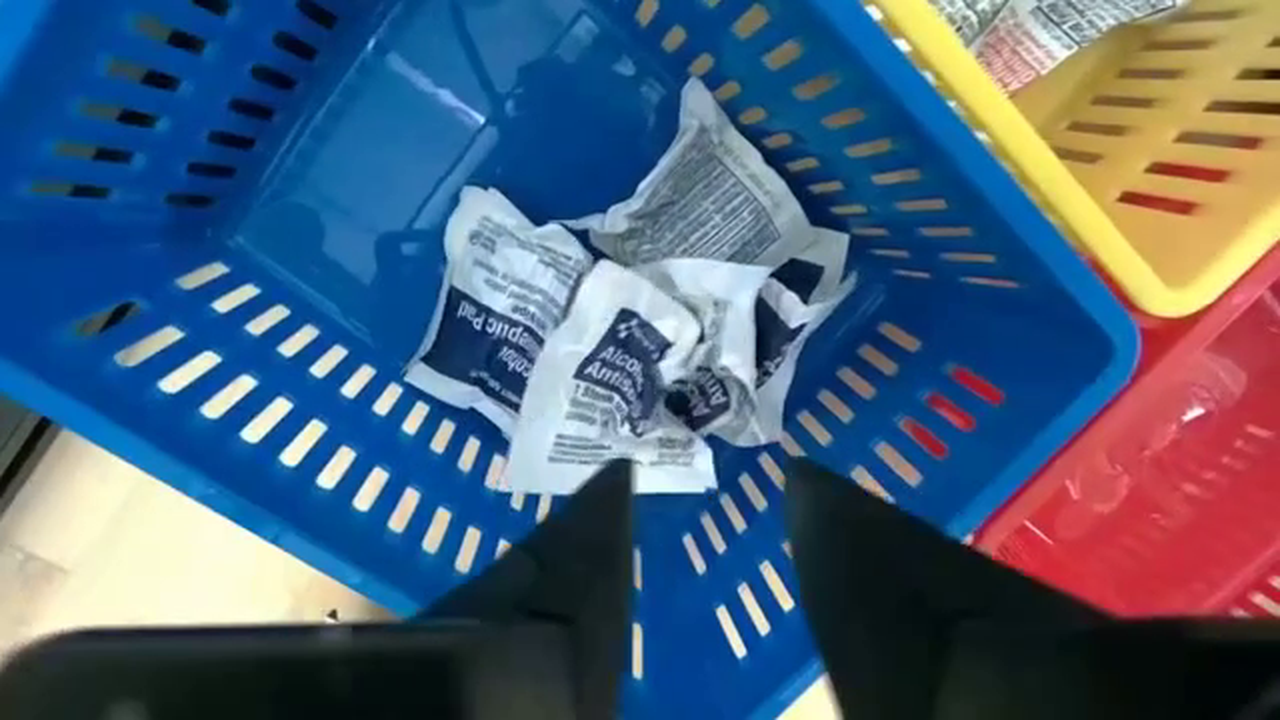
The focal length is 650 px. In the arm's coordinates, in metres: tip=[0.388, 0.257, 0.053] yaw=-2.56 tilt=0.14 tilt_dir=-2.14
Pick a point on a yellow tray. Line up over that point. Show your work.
Yellow tray: pixel (1145, 167)
Where the gripper would land: (680, 427)
Error right in the image ≈ 0.086 m
Error up in the image ≈ 0.051 m
Image right, in the arm's axes = (cos(yaw), sin(yaw)) = (cos(-2.56), sin(-2.56)) = (-0.836, -0.549)
Image up, in the arm's axes = (-sin(yaw), cos(yaw)) = (0.549, -0.836)
Move = error right · image right + error up · image up = 0.086 · (-0.836, -0.549) + 0.051 · (0.549, -0.836) = (-0.044, -0.090) m
New position = tip + move = (0.388, 0.257) + (-0.044, -0.090) = (0.344, 0.167) m
Distance to move = √((-0.044)² + (-0.090)²) = 0.100 m
Lined up before moving (within 0.02 m)? 0.100 ≥ 0.02, so no
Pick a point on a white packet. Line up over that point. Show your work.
White packet: pixel (517, 263)
Where the gripper would land: (680, 427)
Error right in the image ≈ -0.032 m
Error up in the image ≈ 0.032 m
Image right, in the arm's axes = (cos(yaw), sin(yaw)) = (cos(-2.56), sin(-2.56)) = (-0.836, -0.549)
Image up, in the arm's axes = (-sin(yaw), cos(yaw)) = (0.549, -0.836)
Move = error right · image right + error up · image up = -0.032 · (-0.836, -0.549) + 0.032 · (0.549, -0.836) = (0.044, -0.009) m
New position = tip + move = (0.388, 0.257) + (0.044, -0.009) = (0.432, 0.248) m
Distance to move = √(0.044² + (-0.009)²) = 0.045 m
Lined up before moving (within 0.02 m)? 0.045 ≥ 0.02, so no
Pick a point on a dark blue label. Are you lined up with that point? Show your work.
Dark blue label: pixel (487, 347)
Where the gripper would land: (680, 427)
Error right in the image ≈ -0.038 m
Error up in the image ≈ 0.014 m
Image right, in the arm's axes = (cos(yaw), sin(yaw)) = (cos(-2.56), sin(-2.56)) = (-0.836, -0.549)
Image up, in the arm's axes = (-sin(yaw), cos(yaw)) = (0.549, -0.836)
Move = error right · image right + error up · image up = -0.038 · (-0.836, -0.549) + 0.014 · (0.549, -0.836) = (0.039, 0.009) m
New position = tip + move = (0.388, 0.257) + (0.039, 0.009) = (0.427, 0.266) m
Distance to move = √(0.039² + 0.009²) = 0.040 m
Lined up (within 0.02 m)? 0.040 ≥ 0.02, so no
